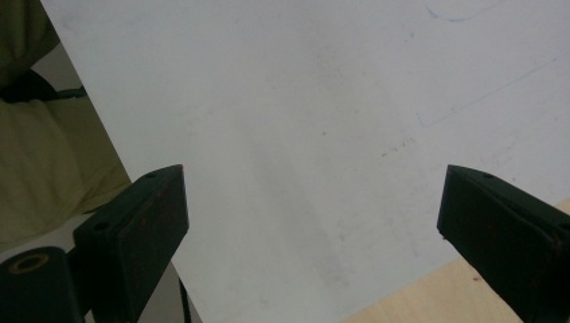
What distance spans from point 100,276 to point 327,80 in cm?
22.9

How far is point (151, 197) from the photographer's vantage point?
2.91 inches

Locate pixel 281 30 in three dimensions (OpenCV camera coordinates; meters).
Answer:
(-0.003, -0.113, 0.252)

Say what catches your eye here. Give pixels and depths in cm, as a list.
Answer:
- white sheet (323, 101): 25.5 cm

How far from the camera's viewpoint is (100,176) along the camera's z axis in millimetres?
349

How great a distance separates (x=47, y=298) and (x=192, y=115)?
0.689ft

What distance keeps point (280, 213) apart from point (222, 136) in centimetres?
8.2

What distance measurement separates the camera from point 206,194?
0.248 m

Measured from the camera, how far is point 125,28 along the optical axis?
24.3 cm

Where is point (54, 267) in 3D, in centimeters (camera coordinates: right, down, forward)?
(-4.5, 2.1, 5.6)

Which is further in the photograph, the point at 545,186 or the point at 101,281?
the point at 545,186

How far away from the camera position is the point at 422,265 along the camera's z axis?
10.28 inches

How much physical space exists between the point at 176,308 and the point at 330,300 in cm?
79.1

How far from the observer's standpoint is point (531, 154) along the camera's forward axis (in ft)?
0.885

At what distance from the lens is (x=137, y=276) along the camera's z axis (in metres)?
0.067

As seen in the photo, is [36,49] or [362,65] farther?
[36,49]

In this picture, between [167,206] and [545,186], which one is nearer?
[167,206]

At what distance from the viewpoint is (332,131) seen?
0.256m
